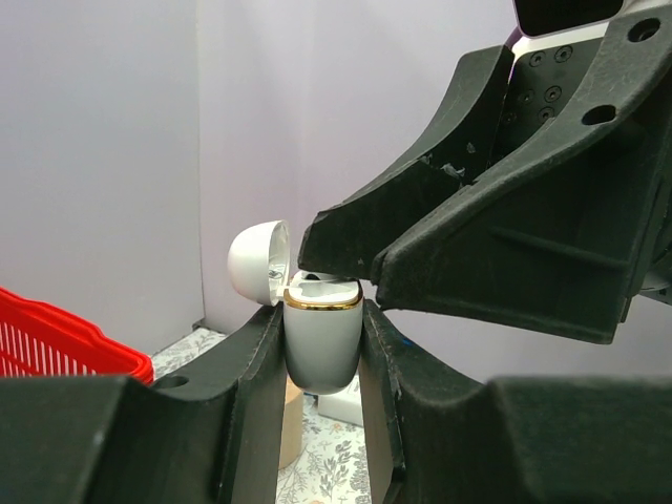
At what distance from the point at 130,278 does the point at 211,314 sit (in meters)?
0.247

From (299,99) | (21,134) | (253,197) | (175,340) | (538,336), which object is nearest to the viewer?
(21,134)

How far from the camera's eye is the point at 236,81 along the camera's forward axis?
2.539 ft

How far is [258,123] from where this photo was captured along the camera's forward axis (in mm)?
780

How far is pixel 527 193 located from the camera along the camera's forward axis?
111 mm

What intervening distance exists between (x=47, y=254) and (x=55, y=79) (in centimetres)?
25.1

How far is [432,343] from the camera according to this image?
75.5 centimetres

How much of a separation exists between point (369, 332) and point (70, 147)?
2.172 ft

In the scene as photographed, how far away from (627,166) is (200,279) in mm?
907

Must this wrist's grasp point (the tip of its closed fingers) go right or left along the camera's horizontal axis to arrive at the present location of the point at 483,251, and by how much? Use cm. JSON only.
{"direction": "right", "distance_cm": 4.1}

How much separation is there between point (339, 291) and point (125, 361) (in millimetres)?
331

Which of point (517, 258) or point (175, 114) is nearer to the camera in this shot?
point (517, 258)

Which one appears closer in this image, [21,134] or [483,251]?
[483,251]

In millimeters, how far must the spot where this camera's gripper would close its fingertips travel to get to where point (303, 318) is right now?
40

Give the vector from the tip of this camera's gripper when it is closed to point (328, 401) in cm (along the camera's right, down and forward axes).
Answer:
(0.2, 21.6, 51.2)

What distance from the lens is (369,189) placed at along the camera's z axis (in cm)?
13.5

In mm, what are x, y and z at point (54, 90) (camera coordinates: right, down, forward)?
(-383, -231, 570)

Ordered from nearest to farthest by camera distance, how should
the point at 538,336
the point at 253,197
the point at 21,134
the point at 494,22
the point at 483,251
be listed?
the point at 483,251 → the point at 21,134 → the point at 494,22 → the point at 538,336 → the point at 253,197

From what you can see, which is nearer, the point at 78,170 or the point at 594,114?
the point at 594,114

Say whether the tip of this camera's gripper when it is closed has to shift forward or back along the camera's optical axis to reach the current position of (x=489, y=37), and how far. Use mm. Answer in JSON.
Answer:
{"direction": "forward", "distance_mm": 446}

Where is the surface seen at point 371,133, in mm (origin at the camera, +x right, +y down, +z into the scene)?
(74, -208, 701)

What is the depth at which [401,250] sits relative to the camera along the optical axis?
0.311 ft

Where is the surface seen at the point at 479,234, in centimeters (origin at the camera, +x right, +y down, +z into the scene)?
(3.8, -0.5, 10.4)

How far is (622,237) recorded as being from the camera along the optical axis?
4.69 inches

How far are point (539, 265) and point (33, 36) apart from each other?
67.6cm

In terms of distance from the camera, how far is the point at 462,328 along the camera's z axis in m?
0.726

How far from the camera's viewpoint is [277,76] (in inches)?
29.08
